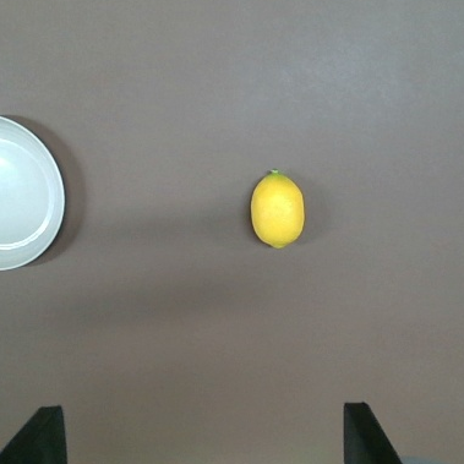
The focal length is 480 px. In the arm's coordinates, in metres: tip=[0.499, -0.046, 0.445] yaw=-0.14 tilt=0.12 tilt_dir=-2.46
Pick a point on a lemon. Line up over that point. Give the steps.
Lemon: pixel (278, 202)
Where the gripper would land: (251, 219)
Error right in the image ≈ 0.032 m
Error up in the image ≈ 0.022 m
Image right, in the arm's axes = (cos(yaw), sin(yaw)) = (cos(-0.14), sin(-0.14)) = (0.990, -0.140)
Image up, in the arm's axes = (-sin(yaw), cos(yaw)) = (0.140, 0.990)
Move = error right × image right + error up × image up = 0.032 × (0.990, -0.140) + 0.022 × (0.140, 0.990) = (0.035, 0.017) m
Goal = tip + move = (0.499, -0.046) + (0.035, 0.017) = (0.534, -0.029) m
Distance to move = √(0.035² + 0.017²) = 0.039 m
Lined up to begin with (within 0.02 m)? 0.039 ≥ 0.02, so no
